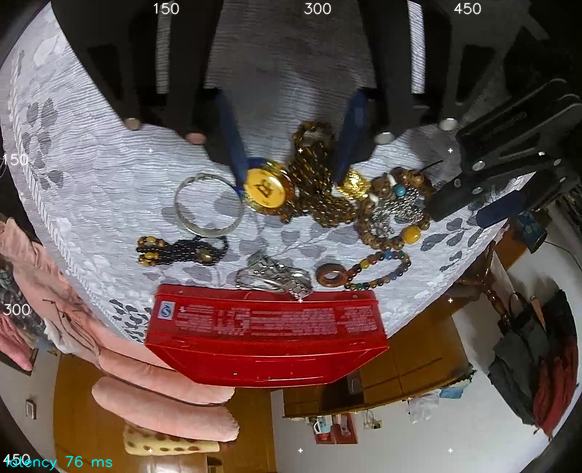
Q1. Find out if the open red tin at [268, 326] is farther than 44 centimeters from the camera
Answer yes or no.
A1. No.

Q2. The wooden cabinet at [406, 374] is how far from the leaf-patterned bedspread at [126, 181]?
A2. 176.1 centimeters.

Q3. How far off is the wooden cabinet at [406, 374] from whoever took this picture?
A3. 119.6 centimeters.

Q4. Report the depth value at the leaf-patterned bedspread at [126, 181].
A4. 12.2 centimeters.

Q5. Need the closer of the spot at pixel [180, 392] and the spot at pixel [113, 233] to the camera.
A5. The spot at pixel [113, 233].

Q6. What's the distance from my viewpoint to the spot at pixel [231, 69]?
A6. 8.6 centimeters.

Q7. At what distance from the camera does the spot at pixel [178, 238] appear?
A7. 16.2 centimeters.

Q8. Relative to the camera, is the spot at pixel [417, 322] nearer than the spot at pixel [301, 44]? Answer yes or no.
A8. No.

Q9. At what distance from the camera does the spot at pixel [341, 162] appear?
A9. 9.8 centimeters.

